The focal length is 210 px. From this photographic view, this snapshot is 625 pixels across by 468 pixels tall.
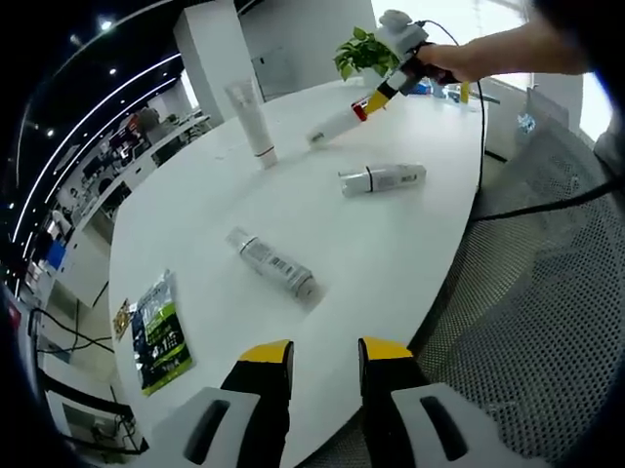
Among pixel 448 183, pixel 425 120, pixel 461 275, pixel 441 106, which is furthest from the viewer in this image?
pixel 441 106

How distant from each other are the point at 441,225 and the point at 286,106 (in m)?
0.86

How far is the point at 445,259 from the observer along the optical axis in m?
0.18

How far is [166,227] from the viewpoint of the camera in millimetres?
332

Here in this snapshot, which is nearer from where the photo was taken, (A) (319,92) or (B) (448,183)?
(B) (448,183)

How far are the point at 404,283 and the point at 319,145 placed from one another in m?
0.32

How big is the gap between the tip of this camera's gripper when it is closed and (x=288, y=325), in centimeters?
6.3

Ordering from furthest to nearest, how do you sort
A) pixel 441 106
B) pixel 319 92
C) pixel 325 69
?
1. pixel 325 69
2. pixel 319 92
3. pixel 441 106

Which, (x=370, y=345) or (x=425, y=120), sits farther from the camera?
(x=425, y=120)

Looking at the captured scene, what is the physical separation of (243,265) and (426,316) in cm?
20.1

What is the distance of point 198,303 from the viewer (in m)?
0.21

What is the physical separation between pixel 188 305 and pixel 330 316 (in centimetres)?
17.5

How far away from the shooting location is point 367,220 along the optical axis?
23.7 cm

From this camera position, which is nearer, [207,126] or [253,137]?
[253,137]

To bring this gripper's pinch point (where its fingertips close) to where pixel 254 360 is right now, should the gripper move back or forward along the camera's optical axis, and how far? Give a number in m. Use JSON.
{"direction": "back", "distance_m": 0.040}

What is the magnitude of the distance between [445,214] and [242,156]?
45.3 centimetres

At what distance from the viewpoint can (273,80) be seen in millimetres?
2494

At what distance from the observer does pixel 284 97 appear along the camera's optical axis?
981mm

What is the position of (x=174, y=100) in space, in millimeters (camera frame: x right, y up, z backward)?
(-3605, 3563, -3074)

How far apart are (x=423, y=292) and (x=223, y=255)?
23.7 centimetres

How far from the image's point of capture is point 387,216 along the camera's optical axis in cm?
23.6

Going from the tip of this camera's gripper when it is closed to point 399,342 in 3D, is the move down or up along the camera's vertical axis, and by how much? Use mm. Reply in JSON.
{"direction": "down", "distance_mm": 29}

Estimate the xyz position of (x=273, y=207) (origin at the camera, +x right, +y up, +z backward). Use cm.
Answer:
(-6.9, 5.7, -28.7)

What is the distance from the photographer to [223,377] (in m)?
0.15

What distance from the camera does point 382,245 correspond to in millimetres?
212

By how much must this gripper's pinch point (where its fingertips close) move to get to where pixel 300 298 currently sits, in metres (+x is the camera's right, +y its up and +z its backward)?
(-0.017, 0.002, -0.061)

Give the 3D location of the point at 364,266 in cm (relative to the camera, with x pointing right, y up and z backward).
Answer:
(4.2, -2.0, -20.0)
